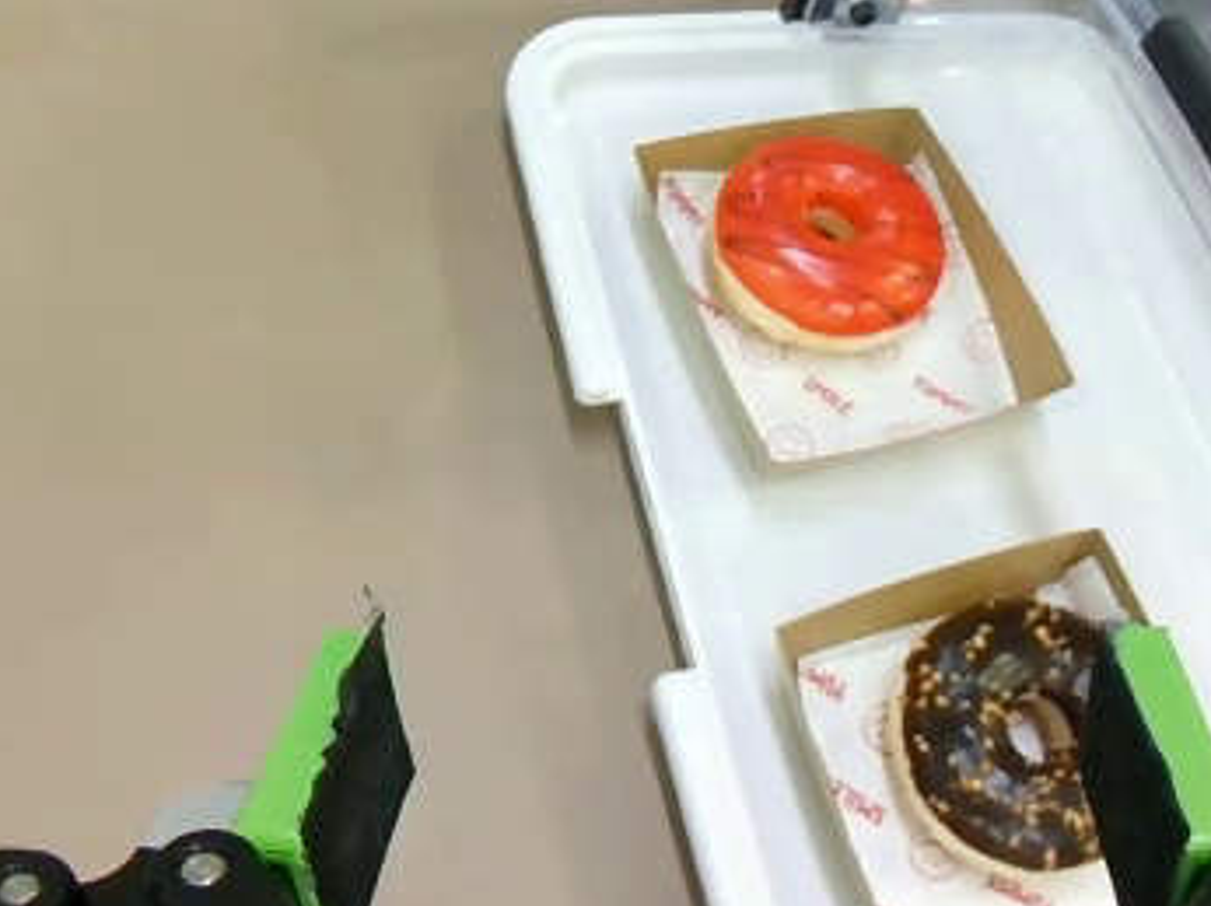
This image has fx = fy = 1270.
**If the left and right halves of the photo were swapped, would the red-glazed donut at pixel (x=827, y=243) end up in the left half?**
Yes

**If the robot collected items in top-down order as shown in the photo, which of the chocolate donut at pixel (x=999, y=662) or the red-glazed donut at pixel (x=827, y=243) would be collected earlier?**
The red-glazed donut

